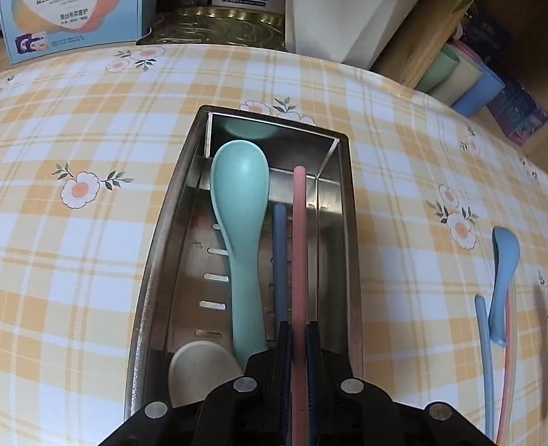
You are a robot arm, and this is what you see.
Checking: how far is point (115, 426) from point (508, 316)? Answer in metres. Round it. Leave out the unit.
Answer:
0.31
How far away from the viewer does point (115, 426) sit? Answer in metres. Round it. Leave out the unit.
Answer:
0.10
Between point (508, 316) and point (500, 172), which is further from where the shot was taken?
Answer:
point (500, 172)
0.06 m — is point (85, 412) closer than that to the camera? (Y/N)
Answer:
N
